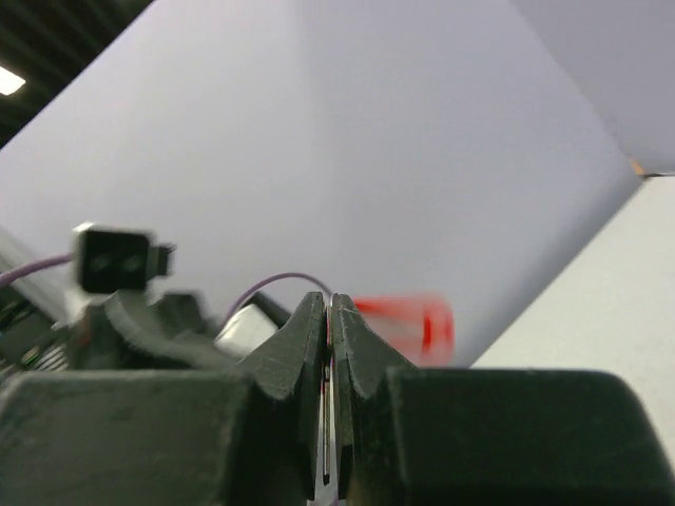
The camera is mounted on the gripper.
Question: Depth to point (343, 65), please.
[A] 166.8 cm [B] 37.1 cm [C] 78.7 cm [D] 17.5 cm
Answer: C

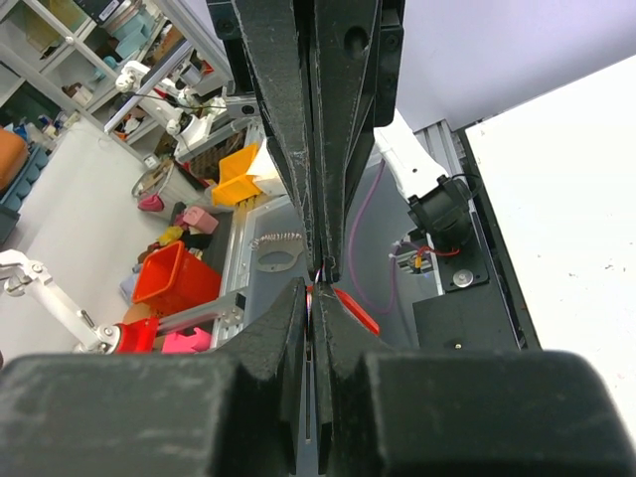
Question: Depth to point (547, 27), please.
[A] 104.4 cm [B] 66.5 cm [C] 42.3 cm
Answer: B

